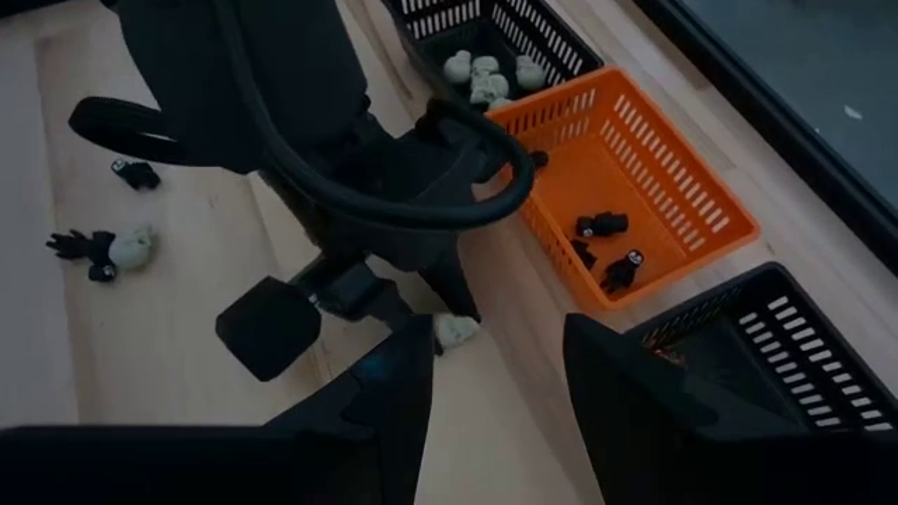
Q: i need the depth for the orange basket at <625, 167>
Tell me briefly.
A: Around 348 mm.
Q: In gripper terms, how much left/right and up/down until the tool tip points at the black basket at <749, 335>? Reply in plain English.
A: 179 mm to the right and 94 mm down, then it's aligned.
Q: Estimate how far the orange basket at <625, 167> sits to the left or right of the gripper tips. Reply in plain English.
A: Roughly 121 mm to the right for the orange basket at <625, 167>.
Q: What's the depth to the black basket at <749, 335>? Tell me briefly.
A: That's 289 mm.
